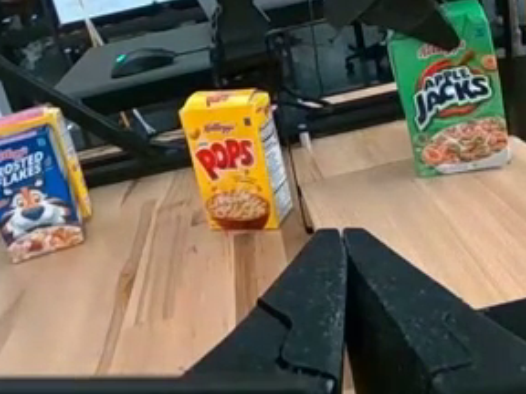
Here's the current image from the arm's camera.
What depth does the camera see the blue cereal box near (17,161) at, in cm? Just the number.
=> 56.7
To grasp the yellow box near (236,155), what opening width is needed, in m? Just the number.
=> 0.081
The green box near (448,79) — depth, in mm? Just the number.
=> 461
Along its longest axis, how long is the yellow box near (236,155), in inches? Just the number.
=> 5.2
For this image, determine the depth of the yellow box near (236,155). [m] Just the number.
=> 0.538
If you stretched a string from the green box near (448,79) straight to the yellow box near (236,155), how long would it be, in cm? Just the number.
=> 19.7
